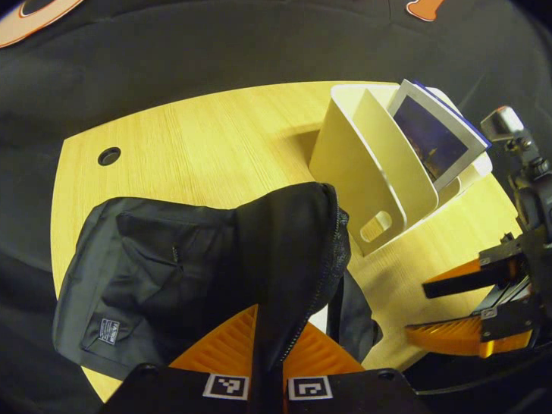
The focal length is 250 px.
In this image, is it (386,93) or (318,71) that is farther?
(318,71)

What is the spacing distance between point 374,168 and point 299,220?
0.650 ft

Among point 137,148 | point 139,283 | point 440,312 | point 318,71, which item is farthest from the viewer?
point 318,71

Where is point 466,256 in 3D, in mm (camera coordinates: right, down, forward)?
(425, 118, 405)

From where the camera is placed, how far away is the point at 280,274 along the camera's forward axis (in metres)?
0.125

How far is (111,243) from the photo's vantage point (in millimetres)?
281

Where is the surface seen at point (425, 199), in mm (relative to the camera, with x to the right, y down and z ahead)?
(224, -14, 313)

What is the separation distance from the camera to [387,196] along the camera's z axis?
284mm

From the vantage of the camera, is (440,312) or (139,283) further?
(440,312)

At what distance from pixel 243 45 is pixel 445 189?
20.93 inches

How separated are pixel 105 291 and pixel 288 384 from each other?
30.4 centimetres

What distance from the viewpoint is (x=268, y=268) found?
0.137 metres

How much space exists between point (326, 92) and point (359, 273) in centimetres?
56.1

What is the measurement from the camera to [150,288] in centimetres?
27.3

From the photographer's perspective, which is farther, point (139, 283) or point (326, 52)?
point (326, 52)

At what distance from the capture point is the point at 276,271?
0.128 m

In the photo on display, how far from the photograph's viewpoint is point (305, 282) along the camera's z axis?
0.115 m

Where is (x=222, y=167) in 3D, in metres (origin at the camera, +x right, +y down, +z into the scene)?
(-0.100, -0.084, 0.445)

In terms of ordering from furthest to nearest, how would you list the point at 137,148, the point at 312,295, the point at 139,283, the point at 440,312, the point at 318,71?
the point at 318,71 > the point at 137,148 > the point at 440,312 > the point at 139,283 > the point at 312,295

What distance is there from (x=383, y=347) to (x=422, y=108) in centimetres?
42.8

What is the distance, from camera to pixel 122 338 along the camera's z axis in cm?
22.1

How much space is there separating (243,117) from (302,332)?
0.532m

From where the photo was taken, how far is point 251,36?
0.413 meters
